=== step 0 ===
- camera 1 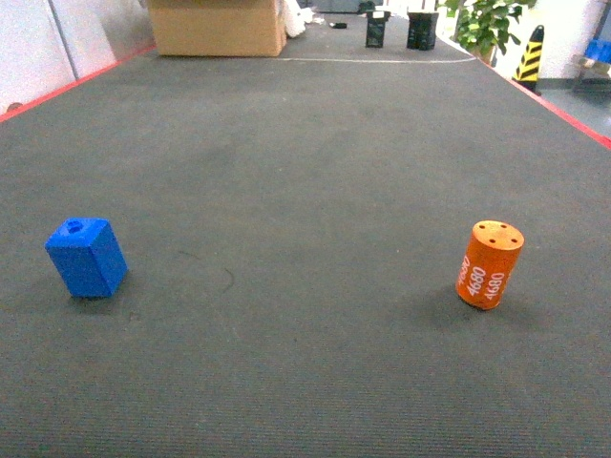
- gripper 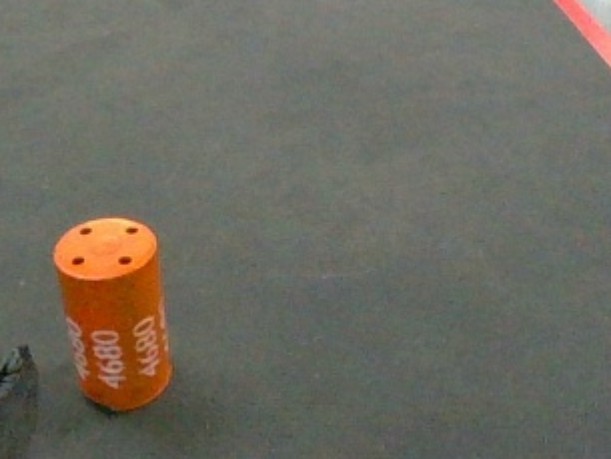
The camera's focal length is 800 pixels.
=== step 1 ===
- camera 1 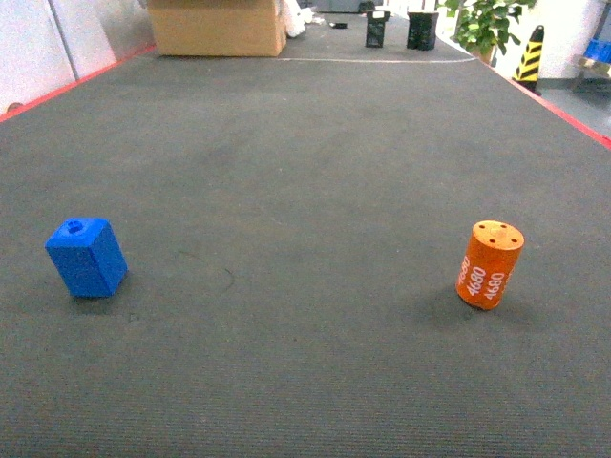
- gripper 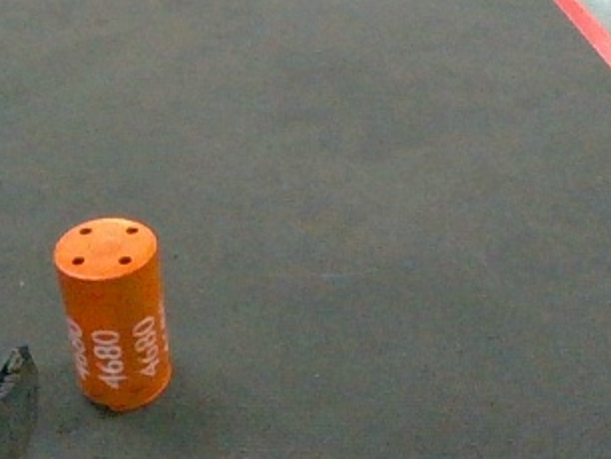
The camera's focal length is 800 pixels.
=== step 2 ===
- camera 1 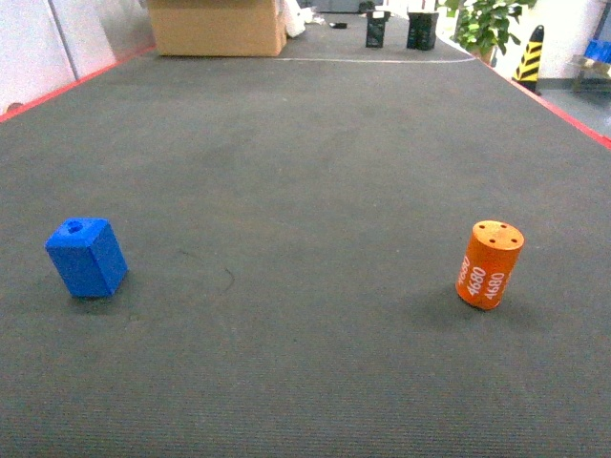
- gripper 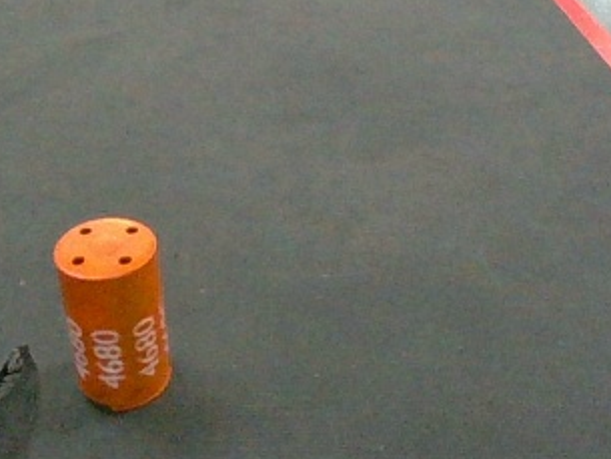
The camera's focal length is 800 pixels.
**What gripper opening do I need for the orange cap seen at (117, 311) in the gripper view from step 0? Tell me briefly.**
roughly 4.2 cm

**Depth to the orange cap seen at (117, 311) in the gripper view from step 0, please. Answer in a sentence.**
The orange cap seen at (117, 311) in the gripper view from step 0 sits about 34.1 cm away.

